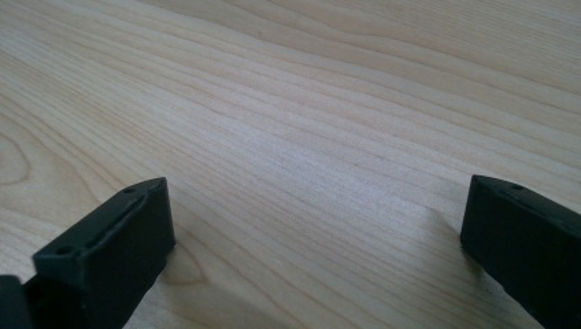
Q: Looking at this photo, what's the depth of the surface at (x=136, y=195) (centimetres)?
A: 7.1
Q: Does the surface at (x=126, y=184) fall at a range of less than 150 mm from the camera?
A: Yes
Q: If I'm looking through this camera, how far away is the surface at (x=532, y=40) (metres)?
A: 0.140
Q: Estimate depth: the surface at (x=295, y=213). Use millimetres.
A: 103
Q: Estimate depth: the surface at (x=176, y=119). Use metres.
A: 0.120
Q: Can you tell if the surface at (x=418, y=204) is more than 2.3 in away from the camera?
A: Yes
